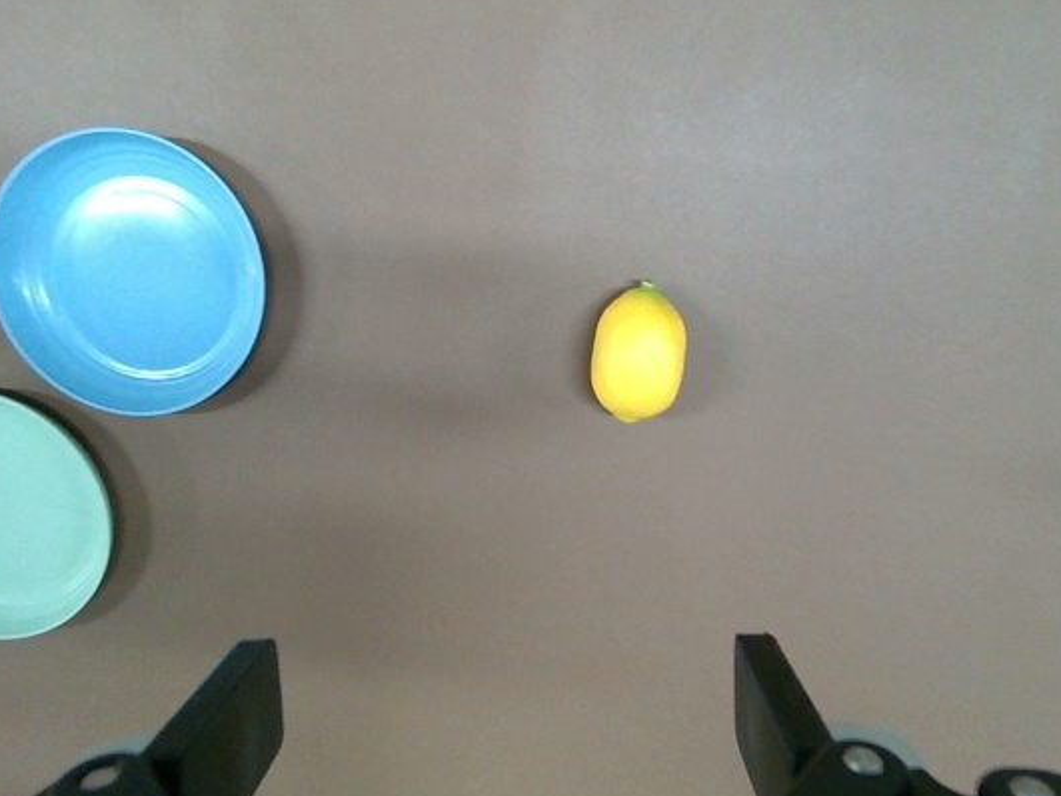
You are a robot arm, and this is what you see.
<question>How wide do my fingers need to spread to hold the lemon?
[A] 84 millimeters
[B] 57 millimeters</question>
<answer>[B]</answer>
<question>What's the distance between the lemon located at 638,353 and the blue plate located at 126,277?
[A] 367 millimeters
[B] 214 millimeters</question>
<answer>[A]</answer>
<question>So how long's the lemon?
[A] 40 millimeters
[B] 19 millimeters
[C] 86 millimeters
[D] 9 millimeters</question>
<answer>[C]</answer>
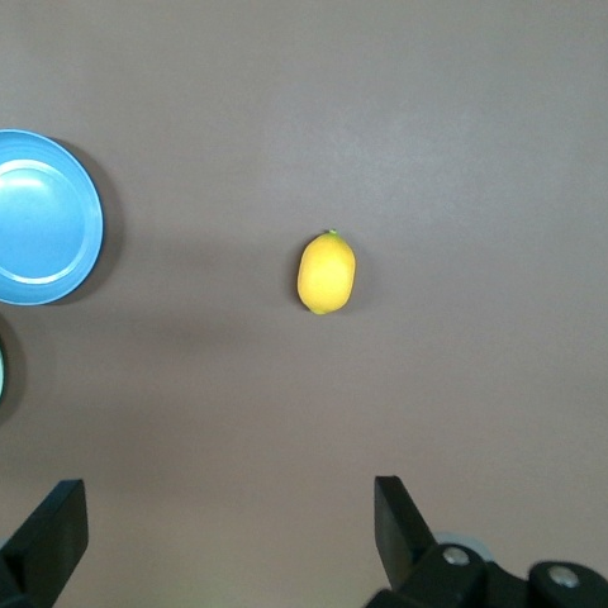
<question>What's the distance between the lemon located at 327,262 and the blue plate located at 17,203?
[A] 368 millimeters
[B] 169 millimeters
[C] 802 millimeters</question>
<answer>[A]</answer>
